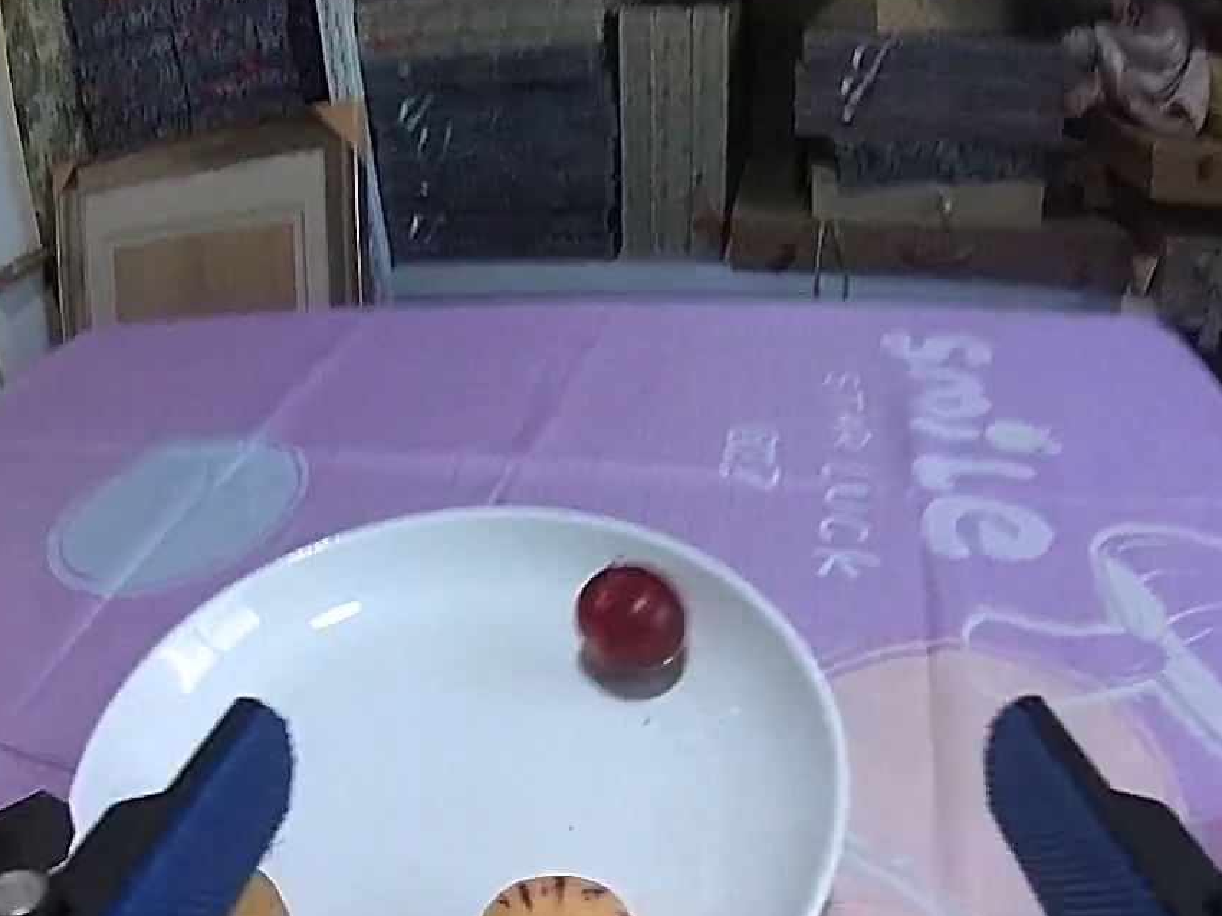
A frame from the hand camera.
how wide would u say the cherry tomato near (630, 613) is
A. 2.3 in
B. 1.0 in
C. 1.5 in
C

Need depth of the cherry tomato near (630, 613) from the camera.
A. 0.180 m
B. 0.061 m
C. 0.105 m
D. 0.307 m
D

